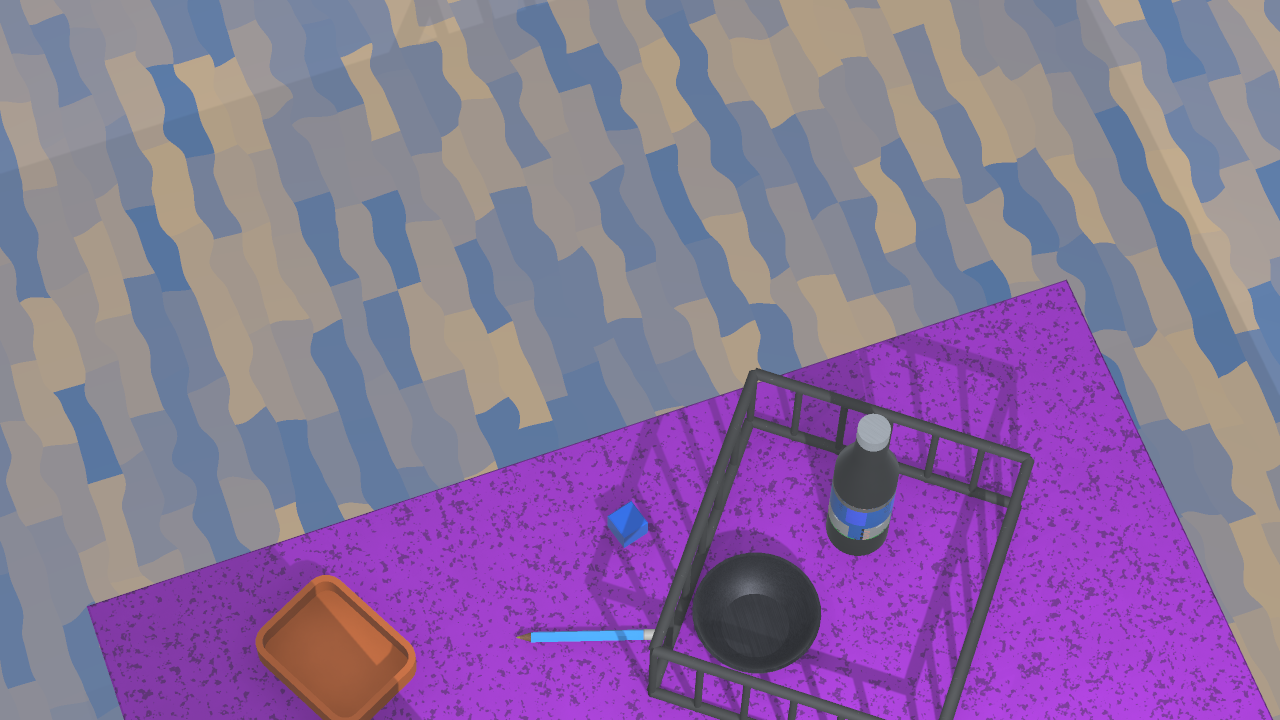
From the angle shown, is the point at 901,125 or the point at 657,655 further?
the point at 901,125

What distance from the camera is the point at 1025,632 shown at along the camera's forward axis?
3428mm

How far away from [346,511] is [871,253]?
71.5 centimetres

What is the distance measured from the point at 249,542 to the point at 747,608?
3.205 feet

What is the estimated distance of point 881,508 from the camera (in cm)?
336.3

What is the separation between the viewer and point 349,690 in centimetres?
339.2

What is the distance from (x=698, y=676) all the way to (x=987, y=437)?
0.414 m

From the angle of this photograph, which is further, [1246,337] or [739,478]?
[1246,337]

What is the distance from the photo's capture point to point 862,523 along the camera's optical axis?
338.6cm

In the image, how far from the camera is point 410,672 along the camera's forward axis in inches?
133.17

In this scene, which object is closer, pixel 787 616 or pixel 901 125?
pixel 787 616

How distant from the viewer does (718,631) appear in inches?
134.54

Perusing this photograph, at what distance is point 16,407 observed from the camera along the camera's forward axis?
14.112 ft

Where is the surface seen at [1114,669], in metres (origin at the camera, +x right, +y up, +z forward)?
(0.448, -0.292, 3.413)

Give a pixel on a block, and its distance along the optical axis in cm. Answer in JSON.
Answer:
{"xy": [627, 524], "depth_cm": 344.0}

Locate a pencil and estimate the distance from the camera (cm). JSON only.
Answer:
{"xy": [588, 635], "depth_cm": 341.1}

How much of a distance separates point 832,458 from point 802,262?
0.920 meters

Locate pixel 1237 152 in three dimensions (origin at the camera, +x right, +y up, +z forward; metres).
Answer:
(0.739, 0.257, 4.469)

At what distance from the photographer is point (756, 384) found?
3406 mm
